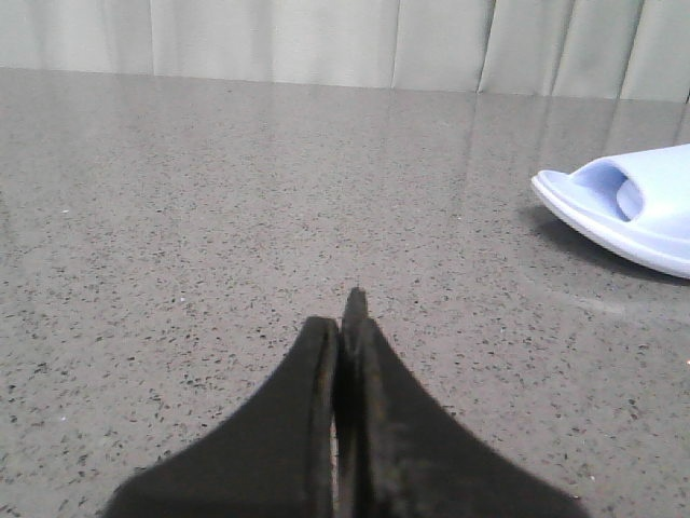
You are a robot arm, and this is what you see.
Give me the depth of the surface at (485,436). The surface at (485,436) sits about 19.3 cm away.
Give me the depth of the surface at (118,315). The surface at (118,315) sits about 24.6 cm away.
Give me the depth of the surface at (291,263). The surface at (291,263) sits about 29.5 cm away.
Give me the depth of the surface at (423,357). The surface at (423,357) sits about 23.0 cm away.
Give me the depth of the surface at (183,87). The surface at (183,87) sits about 66.3 cm away.
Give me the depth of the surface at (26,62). The surface at (26,62) sits about 70.2 cm away.
